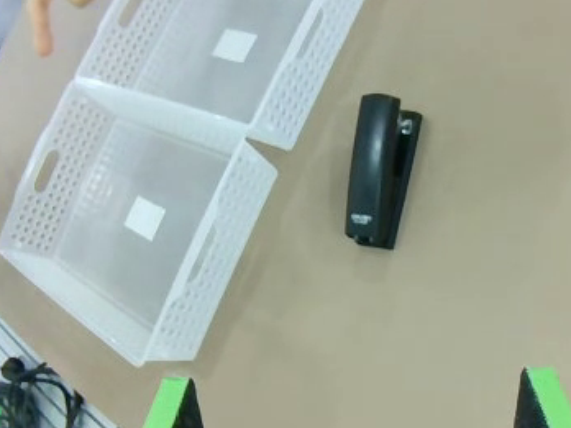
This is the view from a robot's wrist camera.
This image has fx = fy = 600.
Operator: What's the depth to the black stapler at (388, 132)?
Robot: The black stapler at (388, 132) sits about 0.448 m away.
